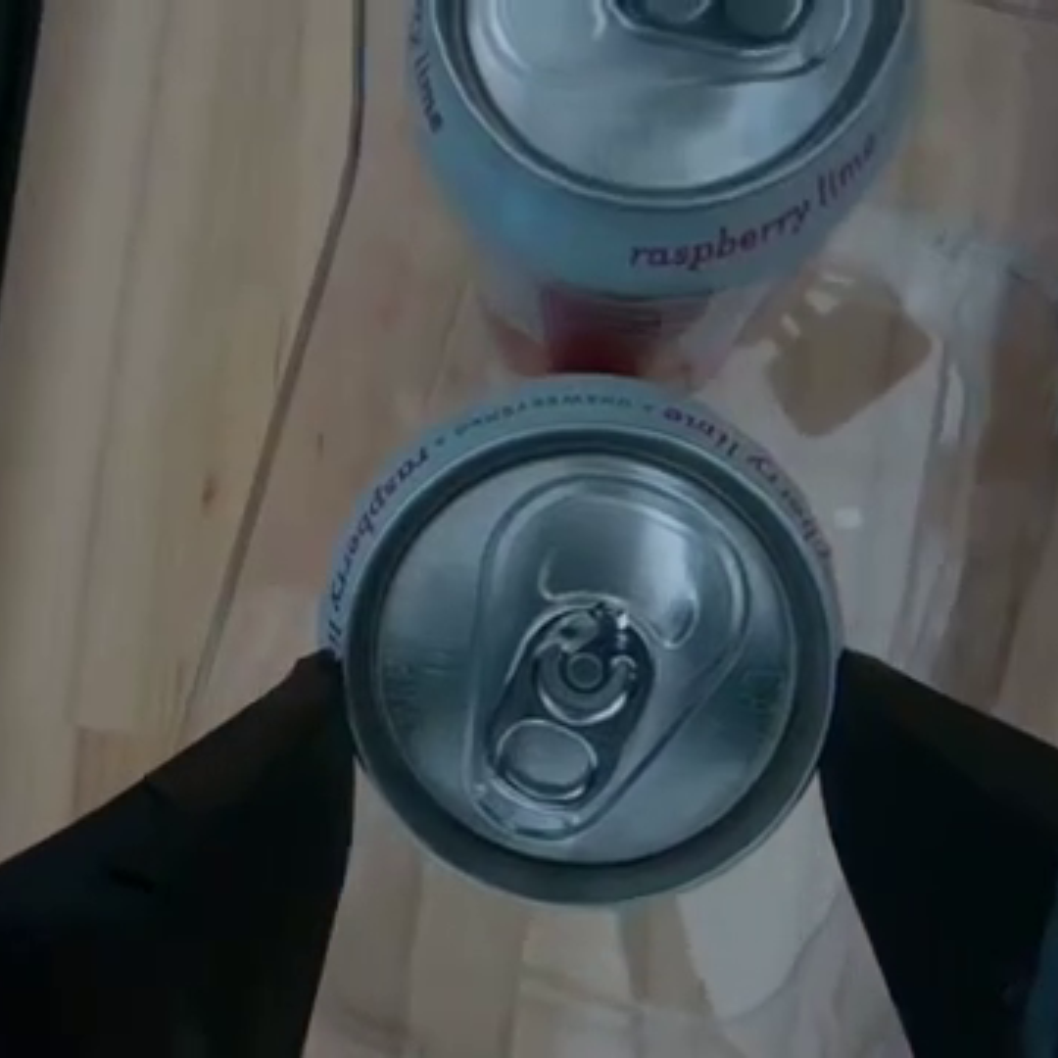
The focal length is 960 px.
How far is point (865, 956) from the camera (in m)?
0.22
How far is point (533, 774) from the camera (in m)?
0.10
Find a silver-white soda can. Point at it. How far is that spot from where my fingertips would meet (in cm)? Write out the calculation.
Where the fingertips would meet: pixel (568, 705), depth ≈ 11.0 cm
Silver-white soda can: pixel (659, 133), depth ≈ 10.7 cm
Ahead = object depth − fingertip depth = 10.7 − 11.0 = -0.3 cm
Right of the fingertips ≈ 1.0 cm
Down from the fingertips ≈ -6.5 cm
Total distance = √(ahead² + right² + down²) = √((-0.3)² + 1.0² + (-6.5)²) = 6.6 cm
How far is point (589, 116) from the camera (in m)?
0.11
